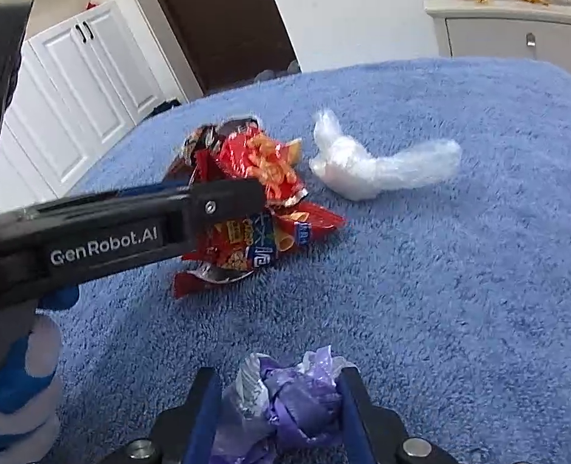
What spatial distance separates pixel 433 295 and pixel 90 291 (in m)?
0.225

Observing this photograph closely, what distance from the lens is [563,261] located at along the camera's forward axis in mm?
137

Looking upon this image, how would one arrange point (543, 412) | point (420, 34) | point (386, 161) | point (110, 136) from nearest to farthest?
point (543, 412), point (386, 161), point (420, 34), point (110, 136)

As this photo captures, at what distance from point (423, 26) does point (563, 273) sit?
1432mm

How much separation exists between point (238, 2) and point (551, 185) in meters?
2.277

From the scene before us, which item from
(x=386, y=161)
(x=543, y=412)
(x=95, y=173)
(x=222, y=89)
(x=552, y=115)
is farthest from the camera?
(x=222, y=89)

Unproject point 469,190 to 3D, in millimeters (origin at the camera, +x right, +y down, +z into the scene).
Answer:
(103, -26, 192)

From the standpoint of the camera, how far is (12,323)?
94mm

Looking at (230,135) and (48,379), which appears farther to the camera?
(230,135)

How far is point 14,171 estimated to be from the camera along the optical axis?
4.585 feet

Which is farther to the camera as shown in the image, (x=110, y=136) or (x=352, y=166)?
(x=110, y=136)

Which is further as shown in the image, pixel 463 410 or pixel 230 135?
pixel 230 135

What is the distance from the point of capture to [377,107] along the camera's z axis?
30.6 centimetres

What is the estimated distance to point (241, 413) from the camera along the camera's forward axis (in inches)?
4.20

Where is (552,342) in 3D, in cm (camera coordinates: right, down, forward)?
(10.5, 3.9, 11.3)

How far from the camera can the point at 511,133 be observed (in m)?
0.223

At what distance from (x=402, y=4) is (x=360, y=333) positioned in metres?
1.461

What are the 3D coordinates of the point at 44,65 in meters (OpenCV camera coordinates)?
(-1.216, -0.915, 1.495)

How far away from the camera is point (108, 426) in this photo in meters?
0.148

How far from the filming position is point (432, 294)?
15.1 centimetres

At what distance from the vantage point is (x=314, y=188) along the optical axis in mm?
238

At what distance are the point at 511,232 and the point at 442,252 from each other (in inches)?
1.54

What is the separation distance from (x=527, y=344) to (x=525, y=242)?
0.057 m
